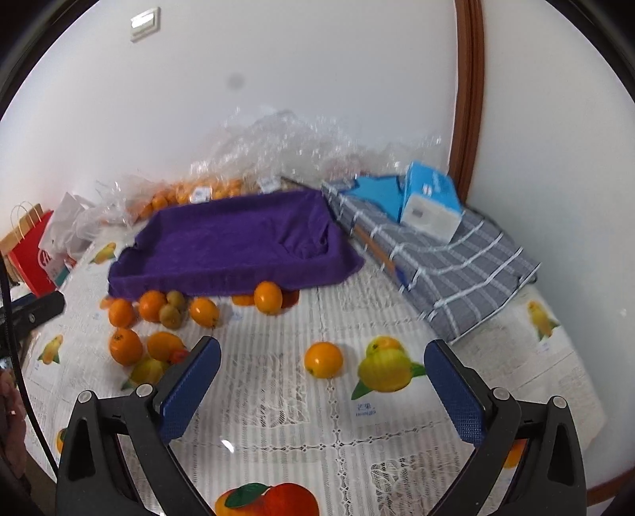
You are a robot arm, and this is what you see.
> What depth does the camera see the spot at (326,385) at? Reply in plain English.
0.202 m, roughly.
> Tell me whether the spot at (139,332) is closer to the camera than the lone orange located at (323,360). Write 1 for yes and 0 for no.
0
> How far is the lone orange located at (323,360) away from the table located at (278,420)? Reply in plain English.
Looks like 0.067 m.
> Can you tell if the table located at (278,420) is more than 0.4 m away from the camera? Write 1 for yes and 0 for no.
0
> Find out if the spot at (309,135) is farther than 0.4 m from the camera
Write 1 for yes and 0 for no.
1
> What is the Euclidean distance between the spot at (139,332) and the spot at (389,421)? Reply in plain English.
About 0.297 m apart.
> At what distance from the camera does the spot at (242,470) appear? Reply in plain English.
The depth is 0.139 m.
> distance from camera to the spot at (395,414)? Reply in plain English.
It's 0.176 m away.
